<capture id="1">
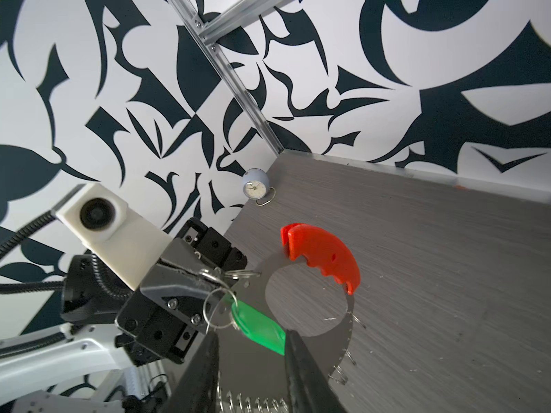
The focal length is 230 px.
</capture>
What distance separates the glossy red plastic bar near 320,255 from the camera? 16.6 centimetres
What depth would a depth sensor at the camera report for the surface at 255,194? 72.1 centimetres
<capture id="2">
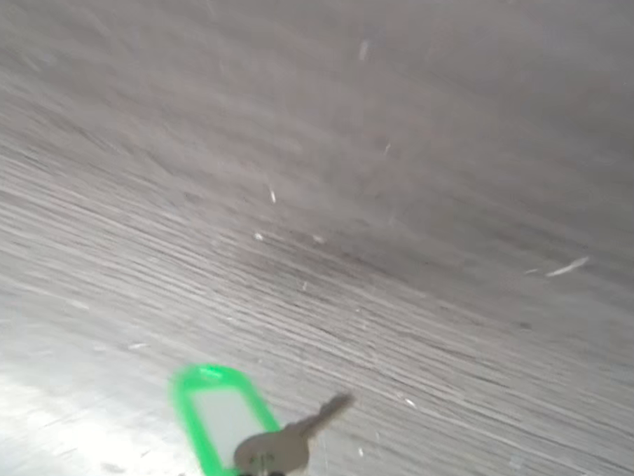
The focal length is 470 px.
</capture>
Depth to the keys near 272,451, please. 17.3 centimetres
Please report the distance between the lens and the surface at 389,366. 17.7 centimetres
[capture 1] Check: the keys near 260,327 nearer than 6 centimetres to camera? no
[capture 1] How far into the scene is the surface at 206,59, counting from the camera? 65.3 centimetres
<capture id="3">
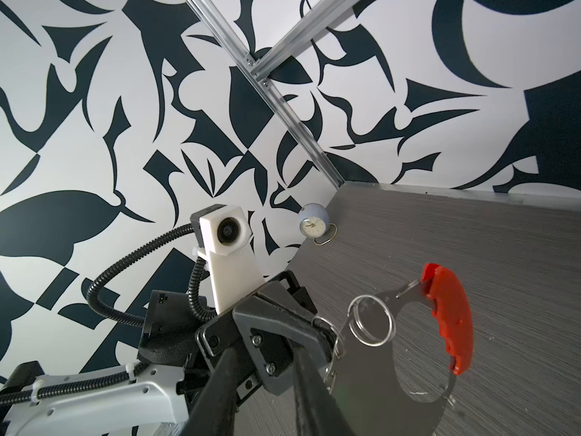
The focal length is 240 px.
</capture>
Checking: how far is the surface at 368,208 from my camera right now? 67.2 centimetres
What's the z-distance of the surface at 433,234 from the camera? 51.3 centimetres
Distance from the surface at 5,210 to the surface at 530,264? 93.5 centimetres
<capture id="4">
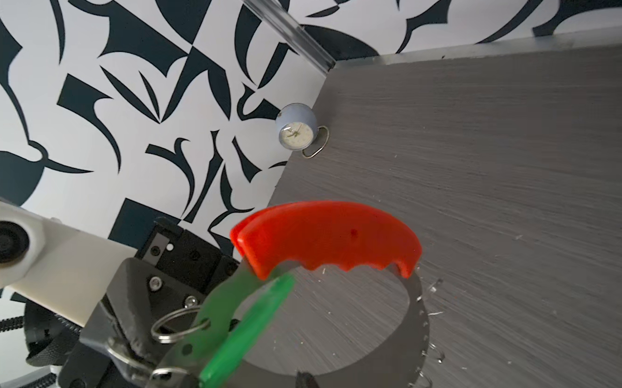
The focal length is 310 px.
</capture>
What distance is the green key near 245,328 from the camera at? 10.5 centimetres
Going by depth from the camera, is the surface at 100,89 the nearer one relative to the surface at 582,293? no
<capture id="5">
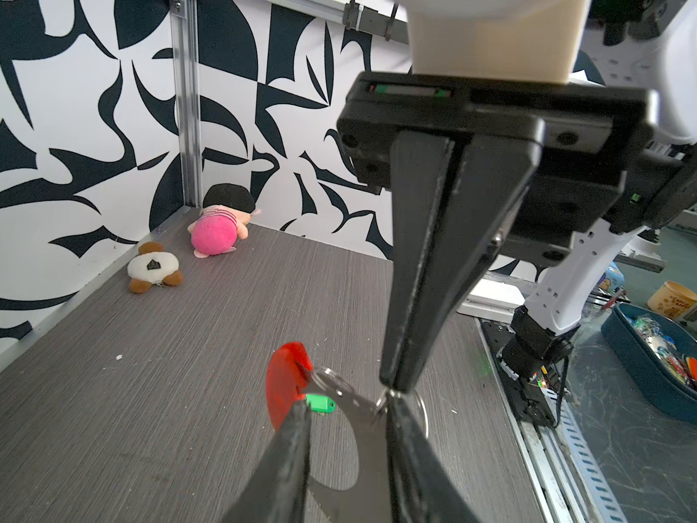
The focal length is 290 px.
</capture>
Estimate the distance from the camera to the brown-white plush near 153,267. 50.5 centimetres
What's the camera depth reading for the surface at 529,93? 9.3 centimetres
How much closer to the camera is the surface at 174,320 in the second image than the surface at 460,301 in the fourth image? 23.4 centimetres
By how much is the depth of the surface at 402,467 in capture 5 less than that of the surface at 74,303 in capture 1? 12.5 centimetres
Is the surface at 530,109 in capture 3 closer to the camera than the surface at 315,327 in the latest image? yes
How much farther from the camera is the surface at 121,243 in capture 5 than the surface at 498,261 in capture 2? 39.4 centimetres
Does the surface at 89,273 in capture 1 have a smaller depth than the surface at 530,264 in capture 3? yes
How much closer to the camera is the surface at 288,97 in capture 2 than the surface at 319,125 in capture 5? 49.7 centimetres
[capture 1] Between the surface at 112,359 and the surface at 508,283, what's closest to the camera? the surface at 112,359
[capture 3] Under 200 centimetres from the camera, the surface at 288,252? yes
